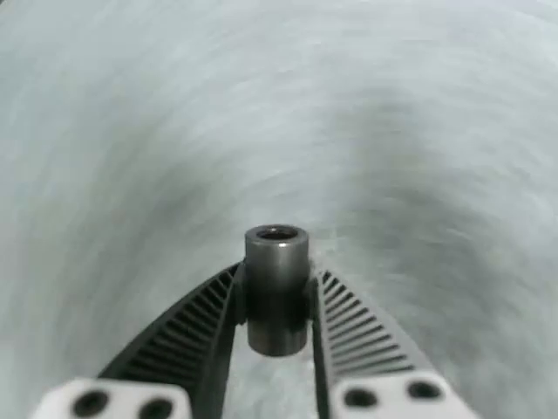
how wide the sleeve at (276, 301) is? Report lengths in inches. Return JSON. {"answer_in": 0.8}
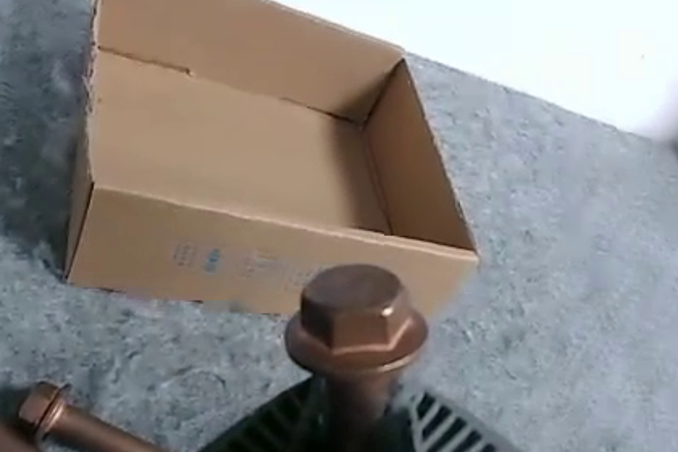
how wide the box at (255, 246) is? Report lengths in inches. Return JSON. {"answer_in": 6.2}
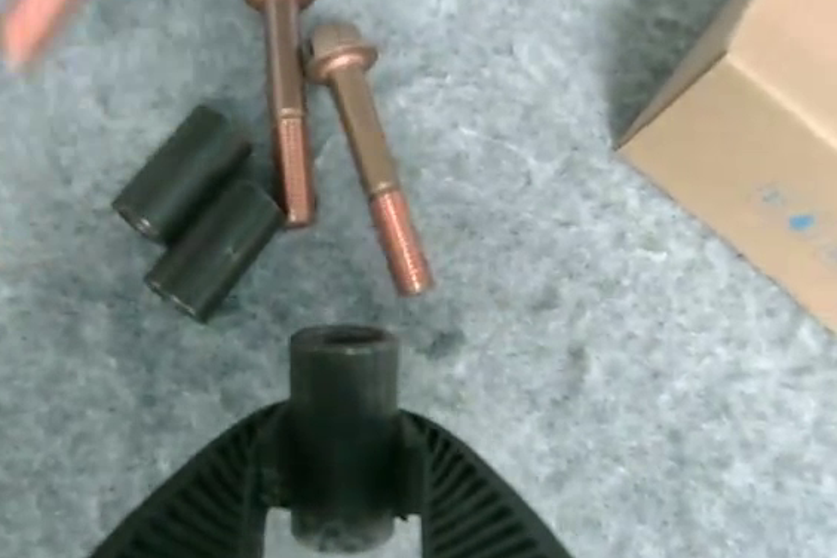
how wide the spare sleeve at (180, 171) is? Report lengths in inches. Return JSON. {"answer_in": 0.7}
